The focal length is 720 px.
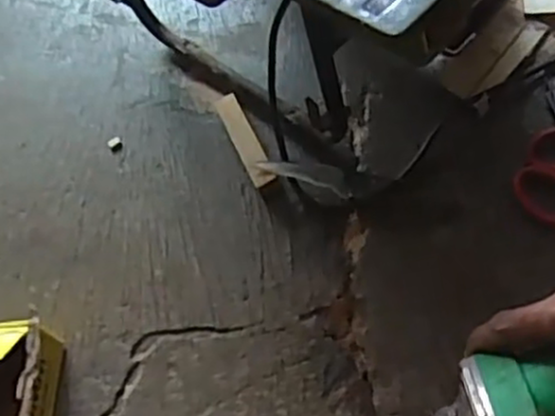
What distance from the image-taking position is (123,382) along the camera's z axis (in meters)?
0.62

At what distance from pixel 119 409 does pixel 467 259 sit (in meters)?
0.29

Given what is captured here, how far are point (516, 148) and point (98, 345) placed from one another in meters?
0.39

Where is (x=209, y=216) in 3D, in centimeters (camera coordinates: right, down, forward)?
(-5.7, 0.4, 66.8)

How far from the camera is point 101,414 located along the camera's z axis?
2.003 ft

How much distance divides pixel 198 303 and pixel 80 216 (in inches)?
5.99

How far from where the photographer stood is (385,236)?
0.62 m

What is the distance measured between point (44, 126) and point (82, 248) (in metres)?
0.15

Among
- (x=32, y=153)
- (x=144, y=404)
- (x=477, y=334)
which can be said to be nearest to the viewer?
(x=477, y=334)

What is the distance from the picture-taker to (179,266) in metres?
0.65

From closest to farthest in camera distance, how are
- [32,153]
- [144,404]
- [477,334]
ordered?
[477,334], [144,404], [32,153]

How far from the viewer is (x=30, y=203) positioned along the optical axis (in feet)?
2.38

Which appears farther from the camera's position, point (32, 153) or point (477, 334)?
point (32, 153)

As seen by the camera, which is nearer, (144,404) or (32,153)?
(144,404)

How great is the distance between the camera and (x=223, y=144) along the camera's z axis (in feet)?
2.32

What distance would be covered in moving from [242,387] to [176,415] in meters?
0.05

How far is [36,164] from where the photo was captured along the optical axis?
74.6 cm

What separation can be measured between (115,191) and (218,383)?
21.4cm

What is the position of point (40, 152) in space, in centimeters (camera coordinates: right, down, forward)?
(-22.5, -5.9, 75.2)

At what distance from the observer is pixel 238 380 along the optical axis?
596 millimetres

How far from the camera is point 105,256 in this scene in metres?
0.68

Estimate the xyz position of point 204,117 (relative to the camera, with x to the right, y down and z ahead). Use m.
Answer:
(-0.070, -0.091, 0.727)
